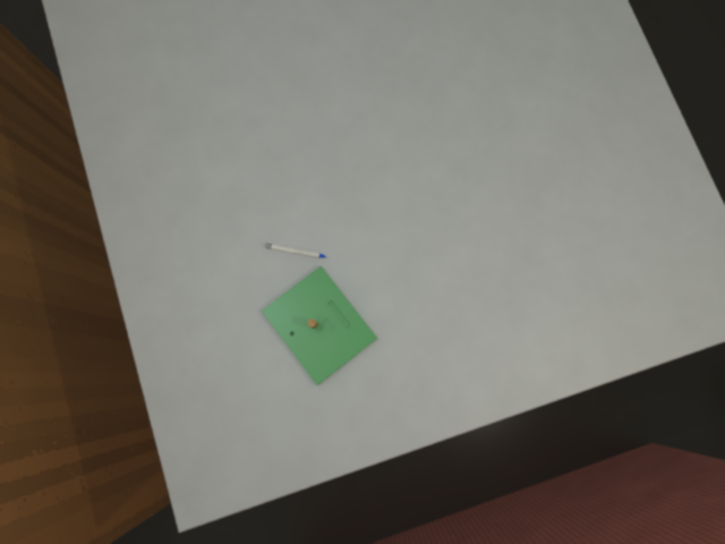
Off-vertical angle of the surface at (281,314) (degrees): 90
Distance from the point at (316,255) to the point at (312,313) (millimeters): 95
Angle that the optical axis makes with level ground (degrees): 80
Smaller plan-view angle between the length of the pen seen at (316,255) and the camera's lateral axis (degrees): 11
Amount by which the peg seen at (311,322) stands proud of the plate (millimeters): 32
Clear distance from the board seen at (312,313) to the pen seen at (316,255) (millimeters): 14
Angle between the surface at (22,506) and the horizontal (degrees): 90
